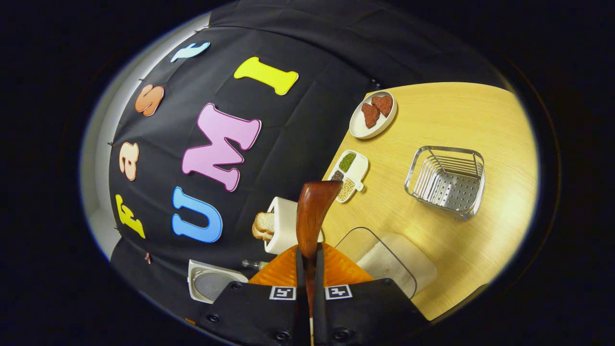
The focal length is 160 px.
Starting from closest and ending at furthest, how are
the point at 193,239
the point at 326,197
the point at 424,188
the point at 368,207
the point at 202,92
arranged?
the point at 326,197, the point at 424,188, the point at 368,207, the point at 202,92, the point at 193,239

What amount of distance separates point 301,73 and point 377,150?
0.536 metres

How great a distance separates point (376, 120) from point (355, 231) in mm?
352

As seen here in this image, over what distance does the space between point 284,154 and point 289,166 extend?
6.4cm

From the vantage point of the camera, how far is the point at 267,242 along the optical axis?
42.3cm

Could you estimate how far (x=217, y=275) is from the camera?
352 millimetres

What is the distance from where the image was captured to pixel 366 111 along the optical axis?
17.34 inches

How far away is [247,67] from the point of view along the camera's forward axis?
19.34 inches

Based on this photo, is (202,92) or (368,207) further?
(202,92)

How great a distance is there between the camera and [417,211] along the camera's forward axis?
21.2 centimetres

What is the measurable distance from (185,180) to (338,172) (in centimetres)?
68.6

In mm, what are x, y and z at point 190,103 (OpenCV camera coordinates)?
(-543, -383, 470)

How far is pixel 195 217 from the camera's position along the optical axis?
613mm

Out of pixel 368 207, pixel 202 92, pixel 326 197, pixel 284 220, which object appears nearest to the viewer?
pixel 326 197

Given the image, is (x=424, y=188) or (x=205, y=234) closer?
(x=424, y=188)

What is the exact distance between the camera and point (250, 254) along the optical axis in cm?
73.2

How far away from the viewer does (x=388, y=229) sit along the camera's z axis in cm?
25.6

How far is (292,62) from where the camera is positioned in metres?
0.531

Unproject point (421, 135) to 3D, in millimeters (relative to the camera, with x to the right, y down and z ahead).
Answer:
(236, -96, 247)

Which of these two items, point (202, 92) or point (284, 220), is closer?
point (284, 220)

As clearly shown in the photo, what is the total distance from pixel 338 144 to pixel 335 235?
46.0 centimetres

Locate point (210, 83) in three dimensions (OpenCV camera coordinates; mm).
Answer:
(-448, -483, 470)

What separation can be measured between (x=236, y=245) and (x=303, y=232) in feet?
2.670
